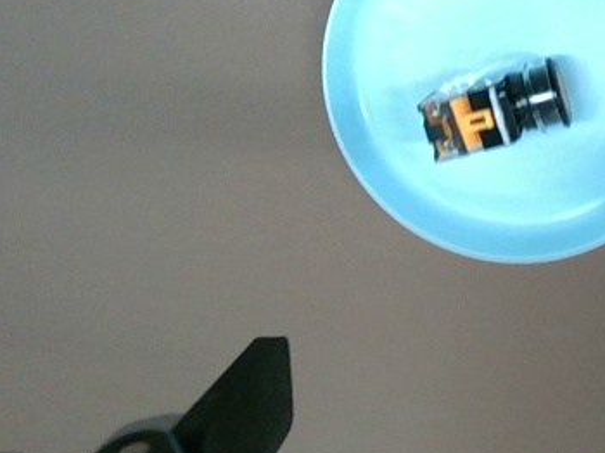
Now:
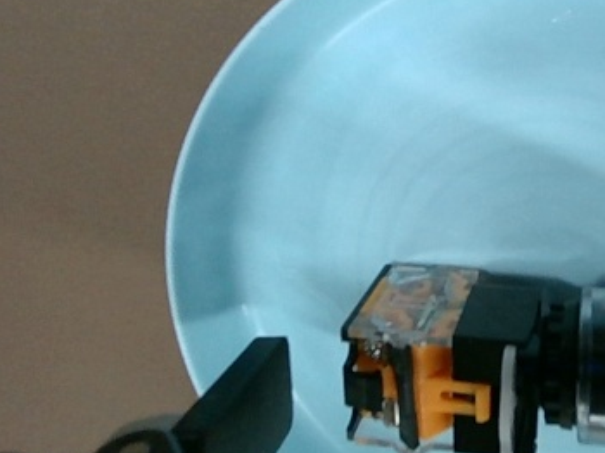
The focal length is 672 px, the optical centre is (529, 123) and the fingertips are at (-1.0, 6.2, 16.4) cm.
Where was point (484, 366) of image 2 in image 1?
[483, 100]
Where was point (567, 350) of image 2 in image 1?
[520, 85]
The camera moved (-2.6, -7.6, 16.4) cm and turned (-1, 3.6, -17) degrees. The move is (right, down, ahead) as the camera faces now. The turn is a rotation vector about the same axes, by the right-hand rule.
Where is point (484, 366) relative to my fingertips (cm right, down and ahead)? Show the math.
Match in image 1: (483, 100)
Lens distortion: small
With the camera's turn undone = (483, 100) rotated by (1, -3.6, 17) degrees = (451, 69)
Shift in y = 69 - 366 = -297 px
Pixels from centre = 69 - 123 = -54 px
Depth = (focal length * move down - pixels from centre * move ahead) / shift = (672 * (-7.6) - (-54) * 16.4) / (-297) = (-5107.2 - (-885.6)) / (-297) = -4221.6 / (-297) = 14.2 cm
Right of the camera = (x - centre x) * depth / focal length = (484 - 529) * 14.2 / 672 = -1.0 cm
Down from the camera = (y - centre y) * depth / focal length = (366 - 123) * 14.2 / 672 = 5.1 cm
Offset = (right, down, depth) - fingertips = (-1.0, 5.1, 14.2) - (-1.0, 6.2, 16.4) = (0.0, -1.1, -2.2) cm
Would closing now pinch that exact spot? maybe
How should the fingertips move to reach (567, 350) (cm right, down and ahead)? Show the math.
Match in image 1: (520, 85)
Lens distortion: small
With the camera's turn undone = (520, 85) rotated by (1, -3.6, 17) degrees = (492, 66)
Shift in y = 66 - 350 = -284 px
Pixels from centre = 66 - 123 = -57 px
Depth = (focal length * move down - pixels from centre * move ahead) / shift = (672 * (-7.6) - (-57) * 16.4) / (-284) = (-5107.2 - (-934.8)) / (-284) = -4172.4 / (-284) = 14.7 cm
Right of the camera = (x - centre x) * depth / focal length = (567 - 529) * 14.7 / 672 = 0.8 cm
Down from the camera = (y - centre y) * depth / focal length = (350 - 123) * 14.7 / 672 = 5.0 cm
Offset = (right, down, depth) - fingertips = (0.8, 5.0, 14.7) - (-1.0, 6.2, 16.4) = (1.8, -1.2, -1.7) cm
Would closing now pinch that exact spot? maybe
